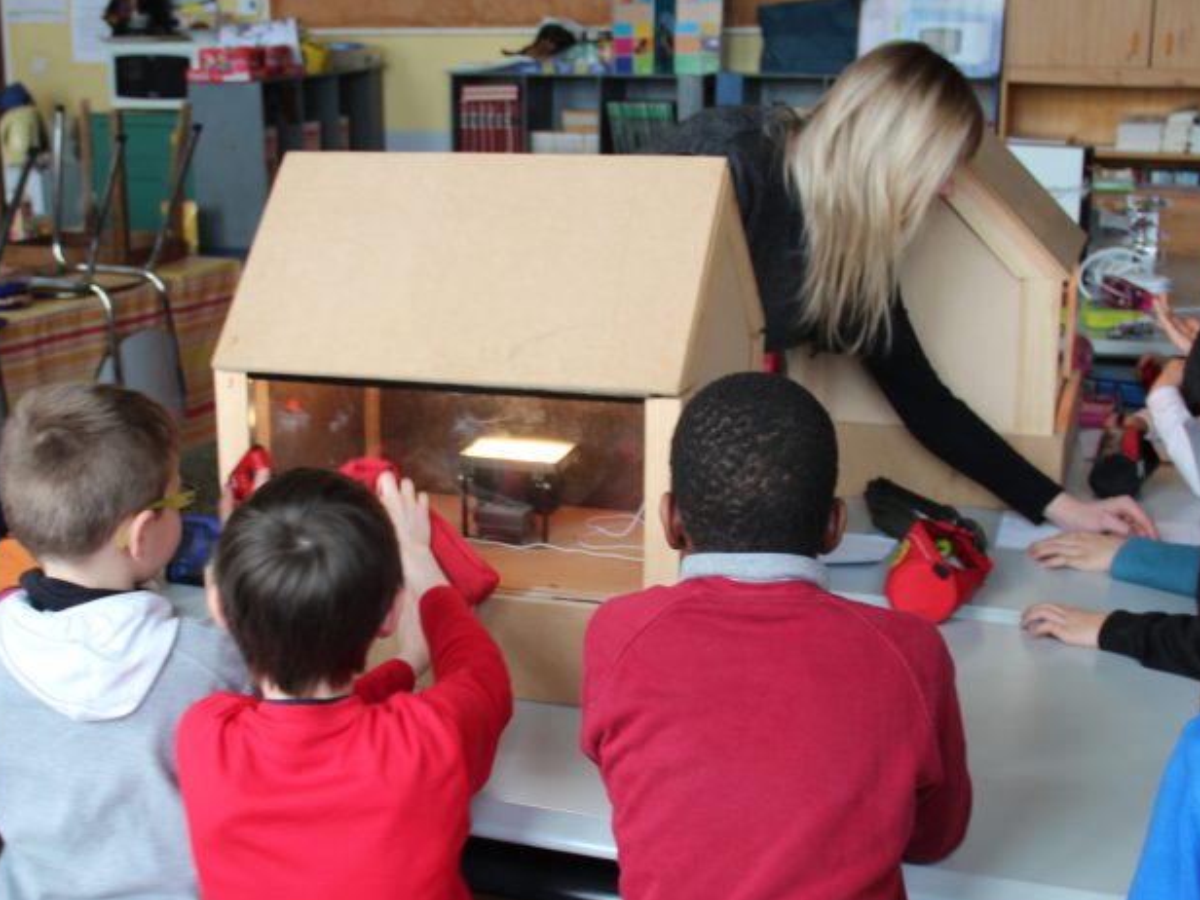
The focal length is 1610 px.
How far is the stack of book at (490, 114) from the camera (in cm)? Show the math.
Endpoints: (454, 119), (525, 119)
Physical span ≈ 26.5 cm
Span in pixels = 525 - 454 = 71 px
Distance = focal length * physical span / span in pixels = 1610 * 26.5 / 71 = 600.9 cm
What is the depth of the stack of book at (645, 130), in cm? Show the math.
Endpoints: (603, 117), (677, 117)
Physical span ≈ 26.9 cm
Span in pixels = 677 - 603 = 74 px
Distance = focal length * physical span / span in pixels = 1610 * 26.9 / 74 = 585.3 cm
